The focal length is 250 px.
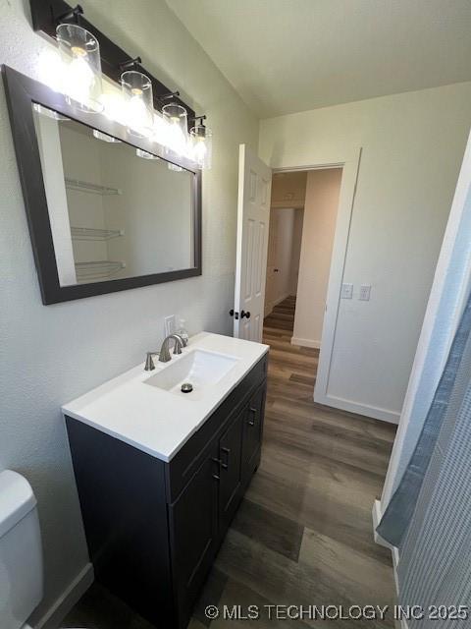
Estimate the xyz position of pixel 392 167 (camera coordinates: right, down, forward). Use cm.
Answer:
(115, -108, 183)

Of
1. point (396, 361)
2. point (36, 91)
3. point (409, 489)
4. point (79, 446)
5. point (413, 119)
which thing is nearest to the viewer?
point (36, 91)

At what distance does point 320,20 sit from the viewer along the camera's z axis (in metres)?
1.18

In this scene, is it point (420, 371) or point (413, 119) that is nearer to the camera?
point (420, 371)

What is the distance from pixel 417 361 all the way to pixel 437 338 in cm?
17

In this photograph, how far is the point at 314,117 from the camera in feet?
6.44

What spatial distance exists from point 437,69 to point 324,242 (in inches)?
77.5

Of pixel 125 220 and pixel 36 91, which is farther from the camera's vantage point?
pixel 125 220

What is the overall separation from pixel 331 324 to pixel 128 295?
1.76m

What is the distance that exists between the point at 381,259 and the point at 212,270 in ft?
4.41

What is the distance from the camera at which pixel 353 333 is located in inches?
86.3

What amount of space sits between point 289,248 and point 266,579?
623 cm

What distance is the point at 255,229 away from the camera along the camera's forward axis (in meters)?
1.97

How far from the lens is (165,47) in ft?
3.76

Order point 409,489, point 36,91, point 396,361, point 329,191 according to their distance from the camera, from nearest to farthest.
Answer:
1. point 36,91
2. point 409,489
3. point 396,361
4. point 329,191

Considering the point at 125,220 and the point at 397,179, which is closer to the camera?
the point at 125,220

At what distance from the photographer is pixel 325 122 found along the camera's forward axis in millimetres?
1939

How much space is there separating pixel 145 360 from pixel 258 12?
171cm

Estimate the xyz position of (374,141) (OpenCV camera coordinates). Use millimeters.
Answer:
(1021, -1274, 1837)

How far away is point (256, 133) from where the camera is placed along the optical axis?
2.13 metres

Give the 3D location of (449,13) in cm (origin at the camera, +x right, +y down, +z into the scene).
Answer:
(97, -136, 113)

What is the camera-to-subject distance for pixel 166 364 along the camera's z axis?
1241 millimetres

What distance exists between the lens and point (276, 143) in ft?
7.04
